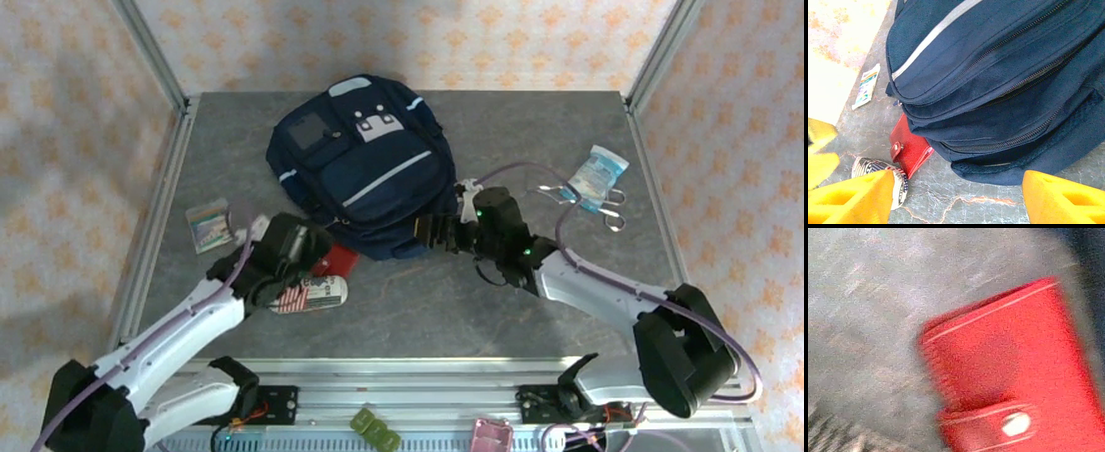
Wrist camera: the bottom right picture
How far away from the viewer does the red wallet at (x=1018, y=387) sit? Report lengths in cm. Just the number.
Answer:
18.8
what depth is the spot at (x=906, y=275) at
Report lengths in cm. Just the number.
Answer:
18.6
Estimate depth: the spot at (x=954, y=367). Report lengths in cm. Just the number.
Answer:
18.2
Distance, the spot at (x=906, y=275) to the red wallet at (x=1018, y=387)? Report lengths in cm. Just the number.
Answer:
7.5
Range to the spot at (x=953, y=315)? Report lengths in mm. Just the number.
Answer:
191
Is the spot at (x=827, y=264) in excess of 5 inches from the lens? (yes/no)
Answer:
yes
